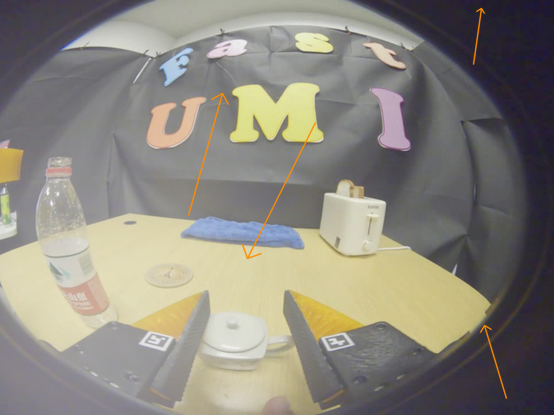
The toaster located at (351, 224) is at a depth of 437 millimeters.
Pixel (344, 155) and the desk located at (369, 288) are 509 millimeters apart.
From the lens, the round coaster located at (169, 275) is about 269 millimeters away.
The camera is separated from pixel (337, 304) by 243 millimeters.
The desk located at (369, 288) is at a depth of 283 millimeters.
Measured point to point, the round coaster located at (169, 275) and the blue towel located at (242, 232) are 288 millimeters apart.
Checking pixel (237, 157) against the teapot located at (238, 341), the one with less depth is the teapot located at (238, 341).
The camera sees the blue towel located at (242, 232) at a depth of 537 millimeters.
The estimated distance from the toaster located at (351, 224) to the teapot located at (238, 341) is 407 millimeters.
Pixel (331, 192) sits 649 millimeters from the camera.
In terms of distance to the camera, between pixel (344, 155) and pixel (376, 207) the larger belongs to pixel (344, 155).
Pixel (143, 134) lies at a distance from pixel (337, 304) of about 1086 millimeters.
